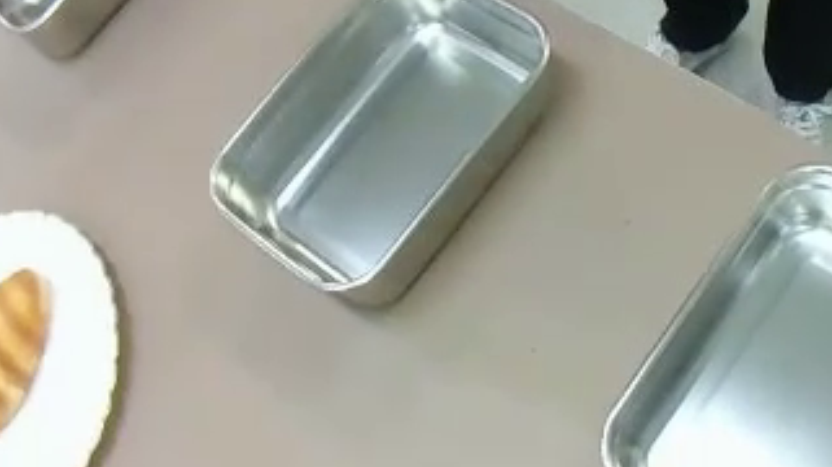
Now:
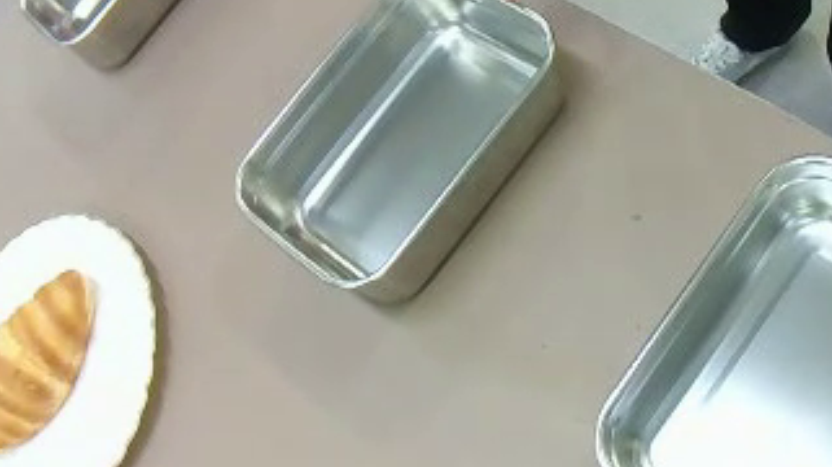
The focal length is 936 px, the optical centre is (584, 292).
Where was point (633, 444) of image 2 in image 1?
[632, 452]
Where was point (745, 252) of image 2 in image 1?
[743, 260]
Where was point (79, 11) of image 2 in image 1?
out of view
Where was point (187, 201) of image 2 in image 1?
[150, 197]
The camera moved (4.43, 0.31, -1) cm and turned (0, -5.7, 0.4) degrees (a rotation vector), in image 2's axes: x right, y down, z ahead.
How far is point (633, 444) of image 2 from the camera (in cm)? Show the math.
Match in image 1: (632, 452)
Lens distortion: small
Without the rotation = (632, 452) rotated by (0, 5.7, -0.4) degrees = (727, 453)
Shift in x = 727 - 633 = 94 px
Pixels from centre = 727 - 584 = 143 px
Depth = (focal length × move right - pixels from centre × move ahead) / shift = (936 × 4.43 - 143 × (-1)) / 94 = (4146.48 - (-143)) / 94 = 4289.48 / 94 = 45.6 cm
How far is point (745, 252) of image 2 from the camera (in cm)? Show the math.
Match in image 1: (743, 260)
Lens distortion: small
Without the rotation = (743, 260) rotated by (0, 5.7, -0.4) degrees = (841, 258)
Shift in x = 841 - 745 = 96 px
Pixels from centre = 841 - 584 = 257 px
Depth = (focal length × move right - pixels from centre × move ahead) / shift = (936 × 4.43 - 257 × (-1)) / 96 = (4146.48 - (-257)) / 96 = 4403.48 / 96 = 45.9 cm
